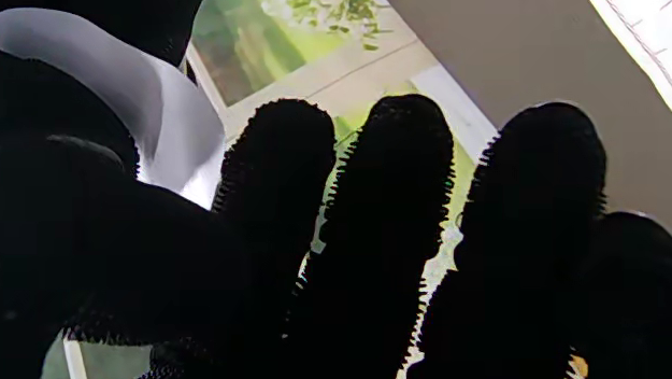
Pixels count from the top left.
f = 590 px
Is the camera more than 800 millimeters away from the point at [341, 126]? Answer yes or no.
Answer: no
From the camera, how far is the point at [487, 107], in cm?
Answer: 54.1 centimeters
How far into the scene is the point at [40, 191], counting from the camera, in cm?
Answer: 6.5 centimeters
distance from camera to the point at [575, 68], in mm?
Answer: 363 millimeters
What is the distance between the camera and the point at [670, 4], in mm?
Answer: 184 millimeters
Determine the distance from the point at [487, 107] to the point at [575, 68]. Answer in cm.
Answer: 17.8 centimeters
